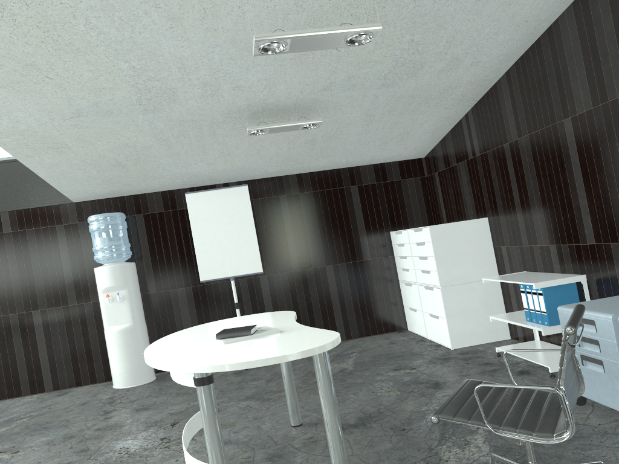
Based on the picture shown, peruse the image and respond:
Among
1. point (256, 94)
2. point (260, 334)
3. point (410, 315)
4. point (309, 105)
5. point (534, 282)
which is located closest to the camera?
point (260, 334)

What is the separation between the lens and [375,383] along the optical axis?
4.26 meters

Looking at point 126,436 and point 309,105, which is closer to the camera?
point 126,436

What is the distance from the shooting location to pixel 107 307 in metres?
5.46

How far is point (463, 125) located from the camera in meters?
5.25

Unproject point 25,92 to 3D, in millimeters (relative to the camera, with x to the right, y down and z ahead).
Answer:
(-1813, -894, 3425)

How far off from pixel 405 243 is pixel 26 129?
371 centimetres

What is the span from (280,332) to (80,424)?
8.41 ft

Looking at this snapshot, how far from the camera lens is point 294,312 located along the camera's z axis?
3462mm

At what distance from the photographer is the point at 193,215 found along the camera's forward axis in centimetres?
564

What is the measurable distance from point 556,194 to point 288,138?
2.36 meters

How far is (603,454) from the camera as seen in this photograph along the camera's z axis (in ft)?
8.26

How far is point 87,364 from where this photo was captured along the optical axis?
229 inches

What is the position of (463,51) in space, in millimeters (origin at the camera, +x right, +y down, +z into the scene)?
(1125, -1314, 3904)

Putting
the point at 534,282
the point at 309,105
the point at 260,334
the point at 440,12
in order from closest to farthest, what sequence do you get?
1. the point at 260,334
2. the point at 440,12
3. the point at 534,282
4. the point at 309,105

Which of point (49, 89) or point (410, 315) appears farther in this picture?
point (410, 315)

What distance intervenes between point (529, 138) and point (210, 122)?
8.32 ft

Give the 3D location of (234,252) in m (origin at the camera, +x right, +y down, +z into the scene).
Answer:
(-0.79, 0.22, 5.65)

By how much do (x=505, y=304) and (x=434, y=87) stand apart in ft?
7.03

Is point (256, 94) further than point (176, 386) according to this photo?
No

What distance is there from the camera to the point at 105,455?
11.6 ft

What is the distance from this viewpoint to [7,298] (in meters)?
5.72

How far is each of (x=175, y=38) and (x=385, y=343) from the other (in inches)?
150
